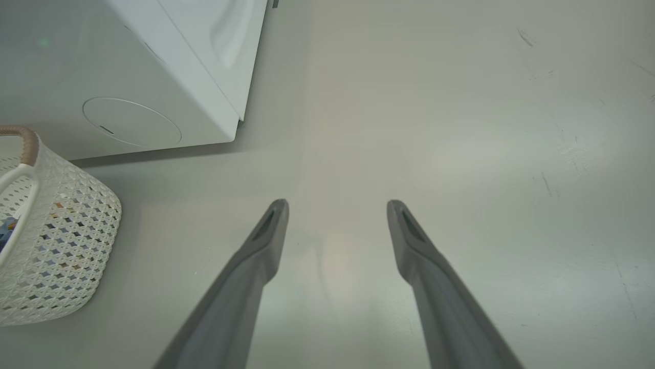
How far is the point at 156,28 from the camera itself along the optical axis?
0.239m

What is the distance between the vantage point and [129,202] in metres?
0.408

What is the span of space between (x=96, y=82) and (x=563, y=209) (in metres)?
0.555

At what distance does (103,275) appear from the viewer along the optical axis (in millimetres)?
359

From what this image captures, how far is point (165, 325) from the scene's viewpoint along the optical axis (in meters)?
0.312

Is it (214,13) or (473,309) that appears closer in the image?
(473,309)

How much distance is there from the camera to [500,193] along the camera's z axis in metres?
0.309

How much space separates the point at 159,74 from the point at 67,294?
0.295 m

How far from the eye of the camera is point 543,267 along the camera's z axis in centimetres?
26.6

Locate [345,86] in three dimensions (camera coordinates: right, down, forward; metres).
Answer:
(0.033, -0.208, 0.437)

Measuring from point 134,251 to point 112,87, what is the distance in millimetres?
225

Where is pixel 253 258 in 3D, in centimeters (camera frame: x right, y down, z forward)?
(-2.3, 1.7, 8.0)

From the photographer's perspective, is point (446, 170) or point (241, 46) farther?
point (241, 46)

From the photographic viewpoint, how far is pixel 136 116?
322 millimetres

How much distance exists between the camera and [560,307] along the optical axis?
24.8cm

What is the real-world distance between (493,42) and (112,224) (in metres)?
0.688

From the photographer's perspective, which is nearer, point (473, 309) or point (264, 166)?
point (473, 309)

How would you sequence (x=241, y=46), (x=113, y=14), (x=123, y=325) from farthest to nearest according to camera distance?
(x=241, y=46)
(x=123, y=325)
(x=113, y=14)

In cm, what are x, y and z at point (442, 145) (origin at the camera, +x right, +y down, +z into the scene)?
(16.6, -8.5, 35.3)

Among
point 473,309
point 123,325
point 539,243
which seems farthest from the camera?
point 123,325

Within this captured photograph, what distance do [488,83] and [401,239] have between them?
422 millimetres

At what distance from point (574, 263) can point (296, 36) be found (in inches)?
23.61

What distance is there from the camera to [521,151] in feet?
1.073
